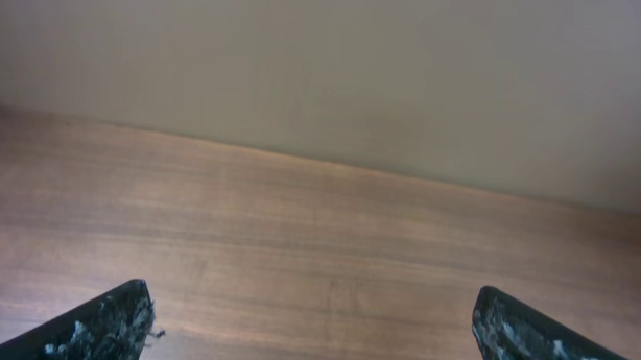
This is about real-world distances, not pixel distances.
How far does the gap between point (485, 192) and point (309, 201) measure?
38.7 centimetres

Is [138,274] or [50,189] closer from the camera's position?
[138,274]

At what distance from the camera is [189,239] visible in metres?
0.456

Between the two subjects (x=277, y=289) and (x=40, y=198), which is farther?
(x=40, y=198)

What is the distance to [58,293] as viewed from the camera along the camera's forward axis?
0.362m

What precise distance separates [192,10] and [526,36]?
20.87 inches

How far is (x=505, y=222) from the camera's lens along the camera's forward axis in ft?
2.069

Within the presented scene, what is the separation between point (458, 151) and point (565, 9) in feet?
0.898

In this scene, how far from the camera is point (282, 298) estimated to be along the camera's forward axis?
411mm

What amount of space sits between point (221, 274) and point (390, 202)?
0.322 metres

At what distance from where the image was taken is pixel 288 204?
0.552 metres

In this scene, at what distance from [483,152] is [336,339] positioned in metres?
0.477

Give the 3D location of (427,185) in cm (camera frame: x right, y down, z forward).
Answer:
(21.4, 1.1, 68.0)

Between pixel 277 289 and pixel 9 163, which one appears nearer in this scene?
pixel 277 289

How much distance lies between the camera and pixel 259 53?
0.563 meters

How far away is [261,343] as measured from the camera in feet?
1.193

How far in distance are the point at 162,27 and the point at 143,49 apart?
0.175 feet

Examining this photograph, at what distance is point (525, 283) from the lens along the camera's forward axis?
1.697ft

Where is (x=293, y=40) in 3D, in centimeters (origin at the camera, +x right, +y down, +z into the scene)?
(-4.4, -22.8, 55.0)

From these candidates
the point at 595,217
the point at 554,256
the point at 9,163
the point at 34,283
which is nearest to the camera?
the point at 34,283

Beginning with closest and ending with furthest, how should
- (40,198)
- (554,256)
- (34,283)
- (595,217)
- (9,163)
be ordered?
(34,283), (40,198), (9,163), (554,256), (595,217)

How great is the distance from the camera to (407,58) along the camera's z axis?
0.564 m

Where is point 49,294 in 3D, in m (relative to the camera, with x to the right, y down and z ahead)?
(-0.294, 0.124, 0.359)
